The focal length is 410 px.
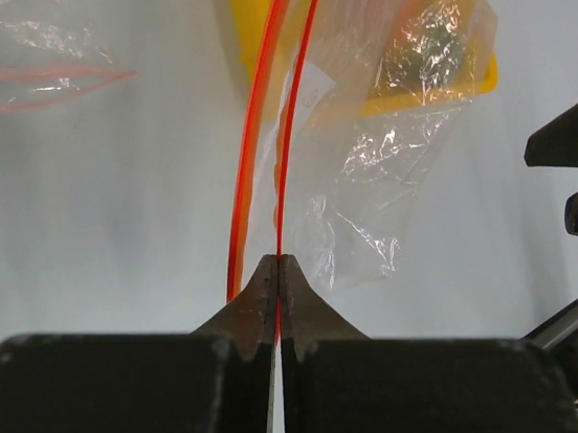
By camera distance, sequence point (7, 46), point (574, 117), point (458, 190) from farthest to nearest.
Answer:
point (458, 190)
point (7, 46)
point (574, 117)

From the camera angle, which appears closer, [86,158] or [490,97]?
[86,158]

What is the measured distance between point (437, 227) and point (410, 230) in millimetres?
39

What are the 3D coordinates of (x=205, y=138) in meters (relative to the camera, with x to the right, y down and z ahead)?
(-0.063, -0.060, 0.307)

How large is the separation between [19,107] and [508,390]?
0.29 metres

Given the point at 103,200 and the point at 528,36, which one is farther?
the point at 528,36

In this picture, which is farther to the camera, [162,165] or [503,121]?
[503,121]

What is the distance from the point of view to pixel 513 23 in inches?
20.15

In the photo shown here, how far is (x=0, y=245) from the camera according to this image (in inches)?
9.44

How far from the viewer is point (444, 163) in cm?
44.1

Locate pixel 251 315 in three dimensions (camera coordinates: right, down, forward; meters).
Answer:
(-0.008, 0.022, 0.091)

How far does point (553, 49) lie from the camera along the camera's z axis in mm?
559

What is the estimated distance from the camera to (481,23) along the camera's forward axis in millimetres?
398

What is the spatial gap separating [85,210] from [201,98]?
116 millimetres

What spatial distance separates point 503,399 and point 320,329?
0.05 m

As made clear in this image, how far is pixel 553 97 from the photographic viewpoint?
0.56m

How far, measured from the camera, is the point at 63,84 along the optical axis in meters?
0.26

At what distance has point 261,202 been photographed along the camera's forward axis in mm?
321

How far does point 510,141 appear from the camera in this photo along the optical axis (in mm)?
503

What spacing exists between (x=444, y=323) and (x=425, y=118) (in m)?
0.22

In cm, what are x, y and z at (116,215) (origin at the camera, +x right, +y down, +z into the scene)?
(-11.7, -0.1, 27.4)

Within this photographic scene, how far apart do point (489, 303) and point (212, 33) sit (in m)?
0.42

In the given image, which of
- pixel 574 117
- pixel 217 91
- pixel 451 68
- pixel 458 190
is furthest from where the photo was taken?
pixel 458 190
